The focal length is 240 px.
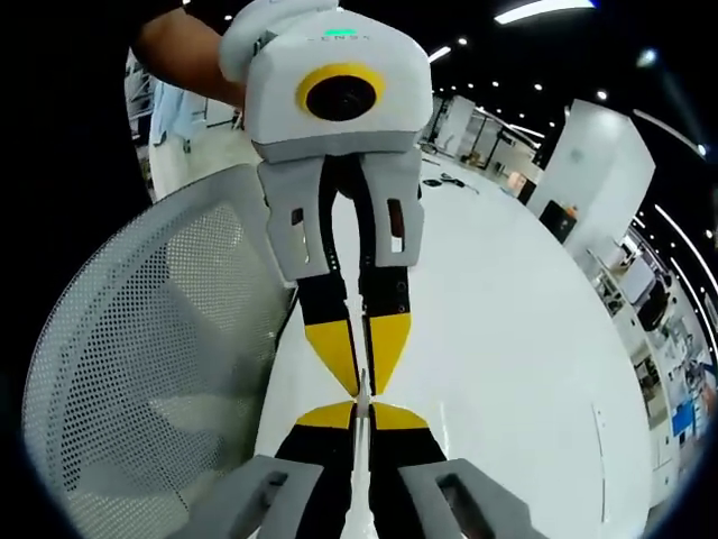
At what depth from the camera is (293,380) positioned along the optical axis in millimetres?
215

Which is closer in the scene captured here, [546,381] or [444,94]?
[546,381]

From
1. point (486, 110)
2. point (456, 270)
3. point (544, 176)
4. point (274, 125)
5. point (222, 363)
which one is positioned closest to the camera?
point (274, 125)

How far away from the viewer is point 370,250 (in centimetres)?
12.3

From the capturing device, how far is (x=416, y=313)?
0.32 meters

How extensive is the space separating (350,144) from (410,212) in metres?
0.05

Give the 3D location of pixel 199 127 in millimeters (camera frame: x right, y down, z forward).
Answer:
(-3181, -3200, 3016)

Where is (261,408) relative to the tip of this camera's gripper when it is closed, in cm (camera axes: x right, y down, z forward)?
(-11.0, 6.4, 7.4)

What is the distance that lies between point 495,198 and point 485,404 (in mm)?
1191

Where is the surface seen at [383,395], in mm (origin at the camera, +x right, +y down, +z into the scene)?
(24, 111, 228)

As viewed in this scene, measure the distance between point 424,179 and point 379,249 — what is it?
85.6cm

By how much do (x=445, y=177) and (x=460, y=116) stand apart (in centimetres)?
599.7

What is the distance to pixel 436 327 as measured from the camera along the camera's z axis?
0.31 metres

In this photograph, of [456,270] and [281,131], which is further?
[456,270]

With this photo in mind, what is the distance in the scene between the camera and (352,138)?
0.293 feet

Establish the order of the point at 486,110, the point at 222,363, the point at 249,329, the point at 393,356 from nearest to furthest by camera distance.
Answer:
the point at 393,356
the point at 222,363
the point at 249,329
the point at 486,110

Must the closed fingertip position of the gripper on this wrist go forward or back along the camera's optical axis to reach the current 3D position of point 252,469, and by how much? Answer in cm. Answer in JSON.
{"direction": "back", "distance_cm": 8.0}

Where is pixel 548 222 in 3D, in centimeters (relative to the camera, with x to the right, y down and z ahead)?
(215.4, -76.4, 200.5)

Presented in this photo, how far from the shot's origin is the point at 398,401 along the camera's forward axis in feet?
0.74

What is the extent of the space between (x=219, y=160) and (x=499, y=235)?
10.245ft

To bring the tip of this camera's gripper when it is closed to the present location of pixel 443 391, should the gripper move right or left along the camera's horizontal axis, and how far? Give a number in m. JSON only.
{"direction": "right", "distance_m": 0.086}

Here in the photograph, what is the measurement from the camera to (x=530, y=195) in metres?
2.56

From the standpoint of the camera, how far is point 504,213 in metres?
0.89

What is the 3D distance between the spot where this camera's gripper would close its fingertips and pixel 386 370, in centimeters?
1.0

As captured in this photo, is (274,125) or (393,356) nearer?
(274,125)

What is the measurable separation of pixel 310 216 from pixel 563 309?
692 mm

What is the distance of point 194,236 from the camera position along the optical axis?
0.577ft
